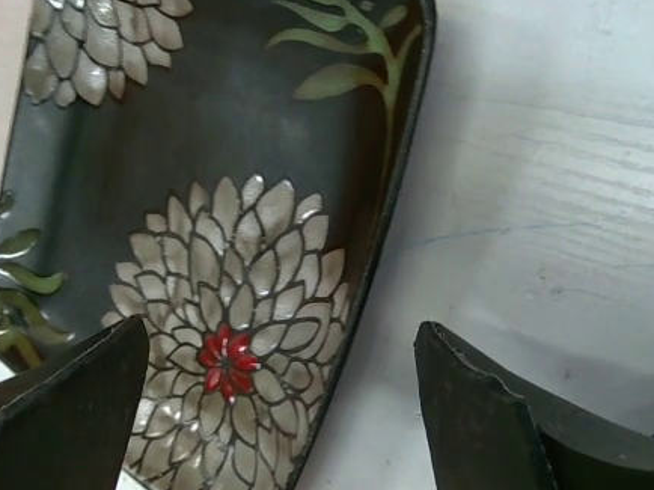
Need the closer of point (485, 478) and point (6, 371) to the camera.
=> Point (485, 478)
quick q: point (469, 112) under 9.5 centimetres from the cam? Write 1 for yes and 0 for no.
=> 0
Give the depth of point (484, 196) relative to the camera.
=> 17.8 centimetres
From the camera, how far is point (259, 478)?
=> 19.4 centimetres
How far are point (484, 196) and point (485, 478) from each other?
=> 10.2 centimetres
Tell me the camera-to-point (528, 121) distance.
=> 17.3 centimetres
